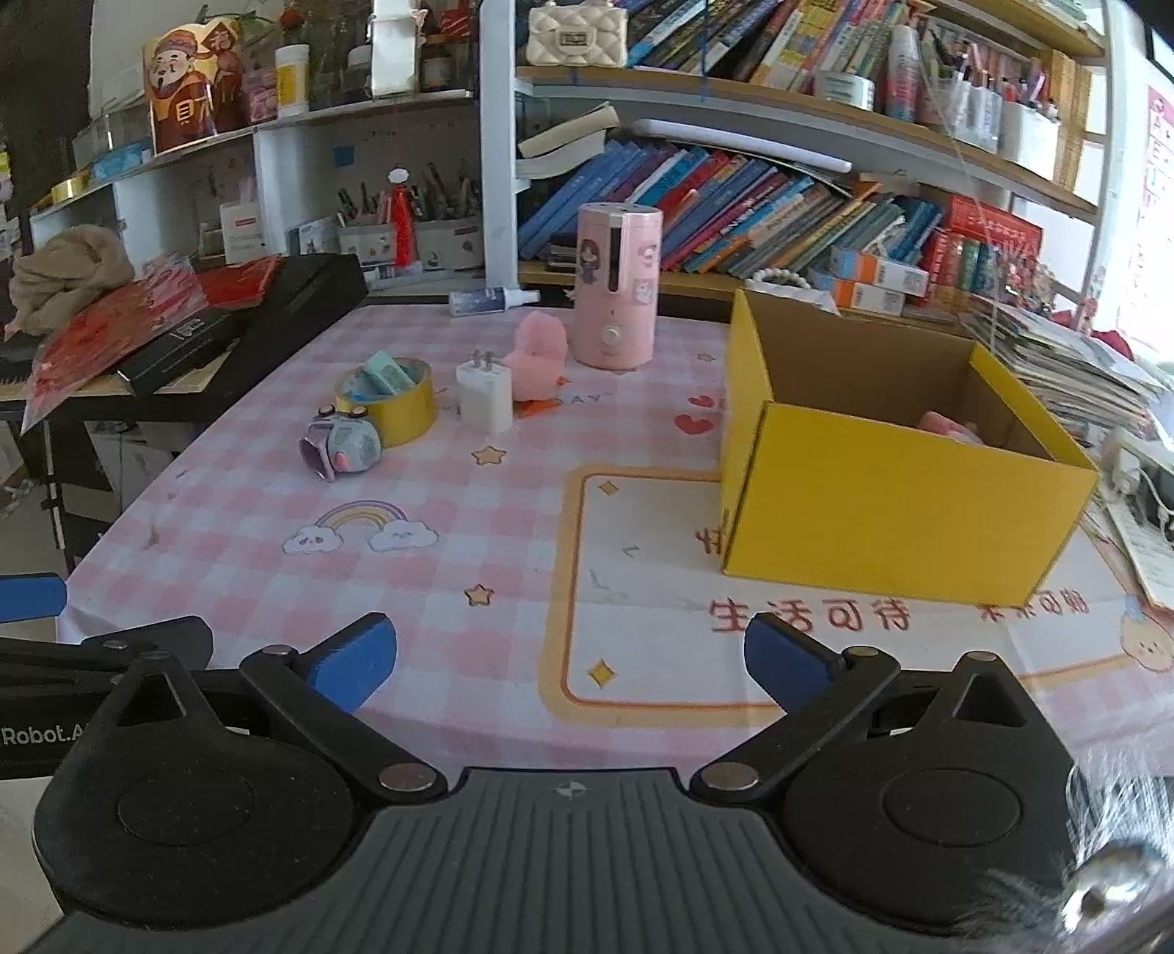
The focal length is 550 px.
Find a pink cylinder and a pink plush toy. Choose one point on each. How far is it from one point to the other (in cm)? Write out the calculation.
Pink cylinder: at (617, 273), depth ≈ 48.6 cm
Pink plush toy: at (536, 362), depth ≈ 44.9 cm
Gap across the image ≈ 12.1 cm
Depth gap = 48.6 - 44.9 = 3.7 cm
Distance = √(gap across the image² + depth gap²) = √(12.1² + 3.7²) = 12.7 cm
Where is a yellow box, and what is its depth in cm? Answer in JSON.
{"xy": [837, 494], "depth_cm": 27.0}
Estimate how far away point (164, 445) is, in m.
1.02
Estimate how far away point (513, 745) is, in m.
0.23
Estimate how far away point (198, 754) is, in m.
0.05
